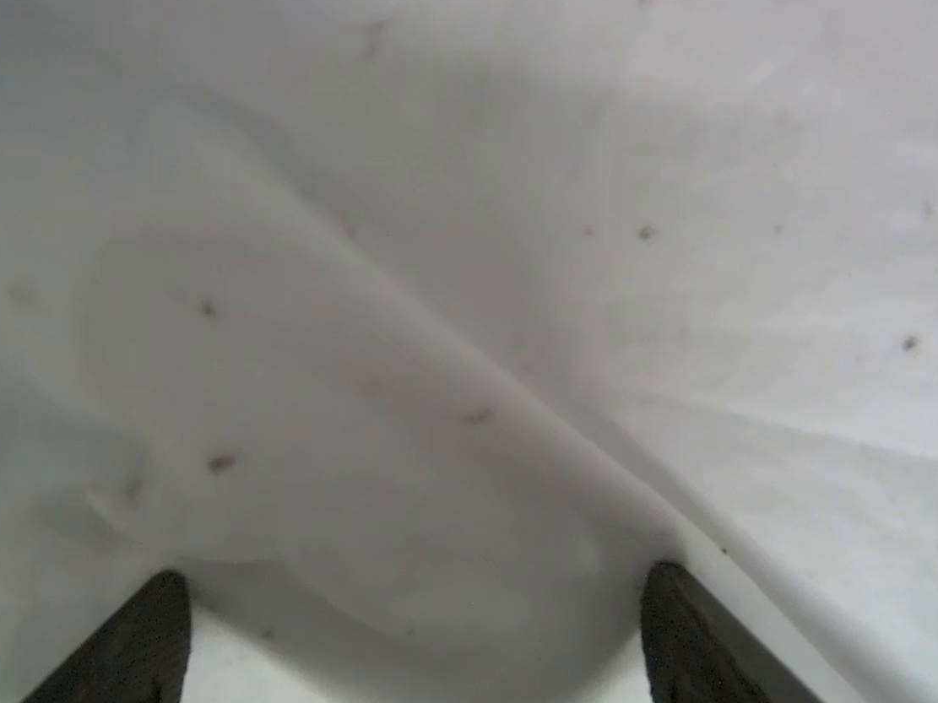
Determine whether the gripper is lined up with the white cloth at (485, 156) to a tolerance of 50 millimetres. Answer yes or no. No
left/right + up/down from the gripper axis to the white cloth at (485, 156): Right: 12 millimetres / up: 66 millimetres
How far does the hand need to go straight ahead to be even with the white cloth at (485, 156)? 26 millimetres
